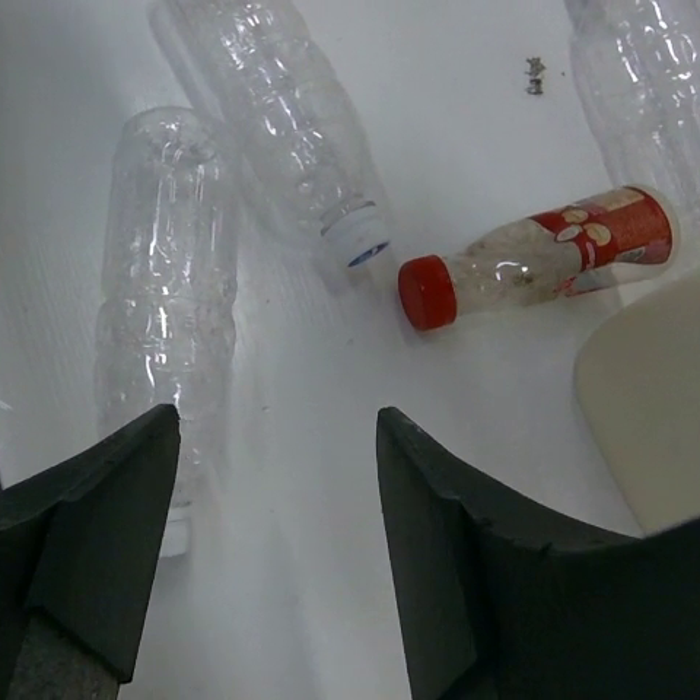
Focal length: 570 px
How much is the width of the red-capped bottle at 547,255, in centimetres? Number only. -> 4.8
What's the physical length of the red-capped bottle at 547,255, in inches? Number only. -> 5.8
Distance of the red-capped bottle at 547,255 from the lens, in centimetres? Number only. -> 30.2
